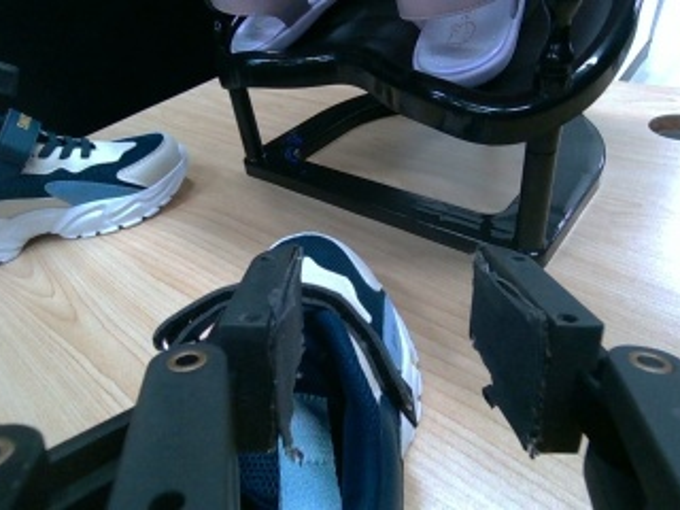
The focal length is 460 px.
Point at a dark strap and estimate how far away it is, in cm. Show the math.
Pixel: (11, 151)
Endpoints: (0, 177), (27, 117)
Span in pixels = √((27 − 0)² + (177 − 117)²) = 66 px
Physical span ≈ 4.9 cm
Depth = focal length × physical span / span in pixels = 460 × 4.9 / 66 = 34.2 cm
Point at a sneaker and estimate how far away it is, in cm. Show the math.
Pixel: (9, 185)
Endpoints: (18, 113), (47, 233)
Span in pixels = √((47 − 18)² + (233 − 113)²) = 123 px
Physical span ≈ 9.1 cm
Depth = focal length × physical span / span in pixels = 460 × 9.1 / 123 = 34.0 cm
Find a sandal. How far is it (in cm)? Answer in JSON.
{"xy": [468, 26], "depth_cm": 24.0}
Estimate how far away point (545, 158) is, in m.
0.234
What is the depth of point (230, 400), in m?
0.062
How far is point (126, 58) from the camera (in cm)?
110.6
